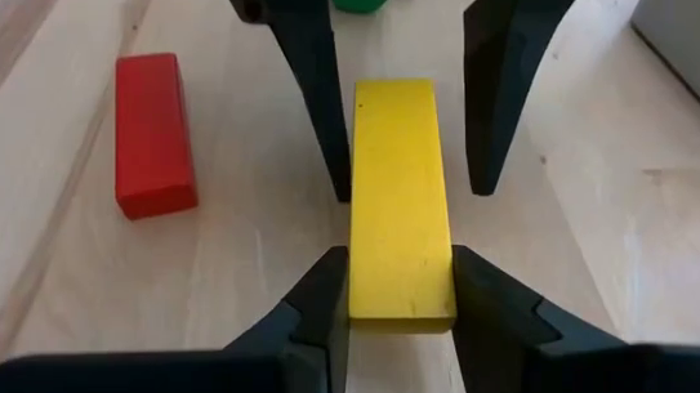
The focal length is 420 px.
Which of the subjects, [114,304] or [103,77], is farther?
[103,77]

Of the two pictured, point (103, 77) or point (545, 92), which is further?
point (545, 92)

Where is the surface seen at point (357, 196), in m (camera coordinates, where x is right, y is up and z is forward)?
(0.002, 0.000, 0.104)

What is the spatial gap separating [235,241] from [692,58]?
25.5 centimetres

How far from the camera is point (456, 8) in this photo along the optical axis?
253 millimetres

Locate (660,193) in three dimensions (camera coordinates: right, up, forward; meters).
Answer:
(0.135, 0.001, 0.176)

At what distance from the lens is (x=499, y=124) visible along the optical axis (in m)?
0.129

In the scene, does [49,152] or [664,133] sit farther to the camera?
[664,133]

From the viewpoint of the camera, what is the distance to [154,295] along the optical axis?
0.433 ft

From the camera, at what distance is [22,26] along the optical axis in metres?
0.205

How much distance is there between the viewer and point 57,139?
166mm

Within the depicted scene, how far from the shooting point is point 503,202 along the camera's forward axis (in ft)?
0.545

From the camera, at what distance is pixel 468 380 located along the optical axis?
0.305 feet

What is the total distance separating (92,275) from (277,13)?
0.100m

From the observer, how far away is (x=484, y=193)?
0.135 metres

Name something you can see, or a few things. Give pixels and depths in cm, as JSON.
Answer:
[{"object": "red bar", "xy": [152, 133], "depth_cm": 15.3}]

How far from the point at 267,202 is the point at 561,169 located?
4.98 inches

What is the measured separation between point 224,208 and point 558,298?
0.123 metres
